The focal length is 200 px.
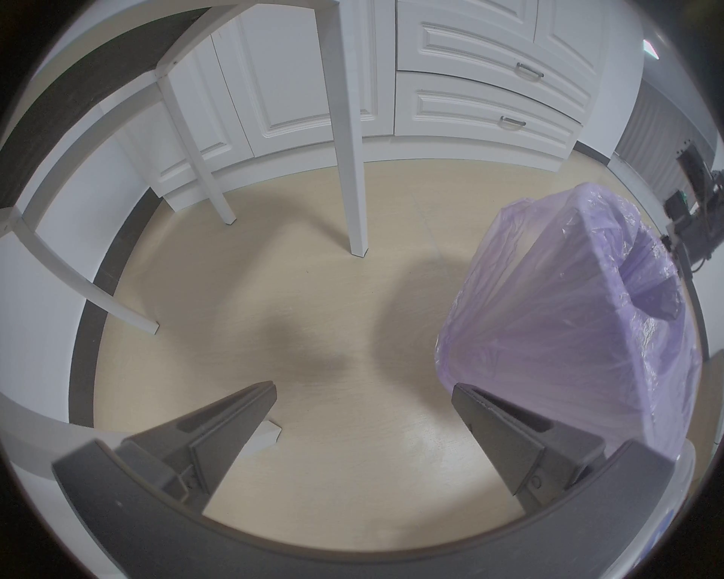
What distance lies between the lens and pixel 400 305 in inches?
12.28

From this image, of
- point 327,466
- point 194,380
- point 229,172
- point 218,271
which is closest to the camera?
point 327,466

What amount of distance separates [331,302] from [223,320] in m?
0.210

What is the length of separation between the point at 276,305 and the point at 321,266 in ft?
0.351

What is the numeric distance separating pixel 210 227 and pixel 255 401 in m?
0.577

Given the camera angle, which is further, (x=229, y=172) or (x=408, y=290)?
(x=229, y=172)

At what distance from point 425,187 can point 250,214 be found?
0.465 meters

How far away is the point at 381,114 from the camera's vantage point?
0.405m

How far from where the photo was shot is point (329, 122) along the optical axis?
410 mm

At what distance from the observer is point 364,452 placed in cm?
21.4

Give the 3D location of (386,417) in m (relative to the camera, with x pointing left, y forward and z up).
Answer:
(-0.034, 0.235, -0.171)

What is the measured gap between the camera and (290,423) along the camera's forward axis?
0.234 m

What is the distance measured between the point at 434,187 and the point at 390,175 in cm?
12.7

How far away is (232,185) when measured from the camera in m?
0.514

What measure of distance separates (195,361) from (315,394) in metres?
0.241

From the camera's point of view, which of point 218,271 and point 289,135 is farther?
point 289,135

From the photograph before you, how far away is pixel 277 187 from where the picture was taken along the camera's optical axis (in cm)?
50.5

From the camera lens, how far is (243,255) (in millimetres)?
386

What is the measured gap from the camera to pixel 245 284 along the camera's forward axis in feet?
1.145

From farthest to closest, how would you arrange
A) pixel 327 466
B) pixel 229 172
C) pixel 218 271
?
pixel 229 172, pixel 218 271, pixel 327 466

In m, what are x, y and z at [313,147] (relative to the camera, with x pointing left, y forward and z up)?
(0.135, 0.473, 0.409)

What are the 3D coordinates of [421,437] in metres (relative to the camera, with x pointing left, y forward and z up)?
(-0.080, 0.218, -0.196)
